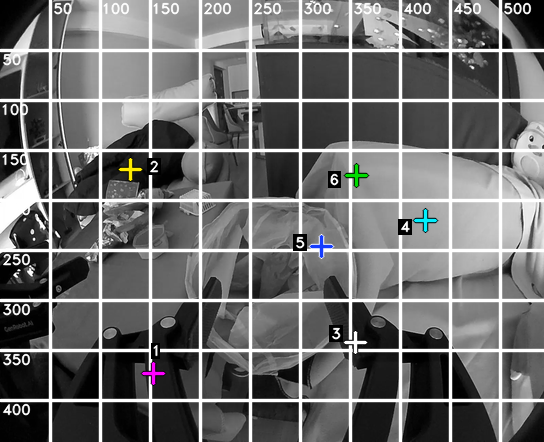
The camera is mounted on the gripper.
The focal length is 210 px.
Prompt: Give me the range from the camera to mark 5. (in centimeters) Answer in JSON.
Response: {"answer_cm": 31.2}

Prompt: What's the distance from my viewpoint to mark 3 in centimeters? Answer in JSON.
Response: {"answer_cm": 6.9}

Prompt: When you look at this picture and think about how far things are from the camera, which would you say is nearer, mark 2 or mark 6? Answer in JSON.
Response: {"answer": "mark 6"}

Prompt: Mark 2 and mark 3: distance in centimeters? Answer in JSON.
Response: {"answer_cm": 91.9}

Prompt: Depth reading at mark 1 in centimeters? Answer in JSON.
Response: {"answer_cm": 4.7}

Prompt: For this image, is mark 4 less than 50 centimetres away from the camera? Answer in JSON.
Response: {"answer": true}

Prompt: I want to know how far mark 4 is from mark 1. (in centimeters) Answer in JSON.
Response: {"answer_cm": 35.1}

